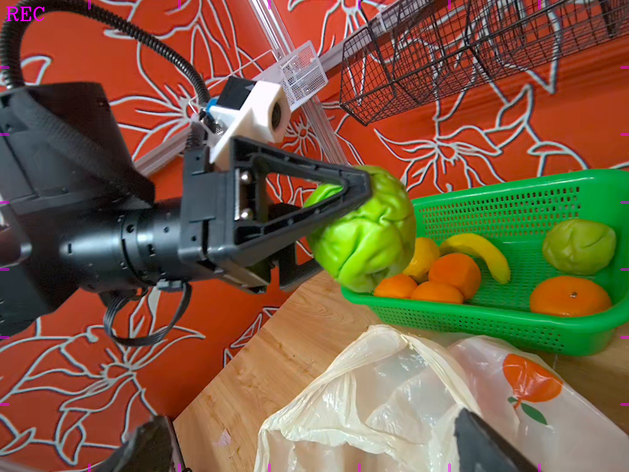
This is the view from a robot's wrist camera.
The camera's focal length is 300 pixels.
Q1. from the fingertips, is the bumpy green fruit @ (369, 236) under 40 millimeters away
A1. no

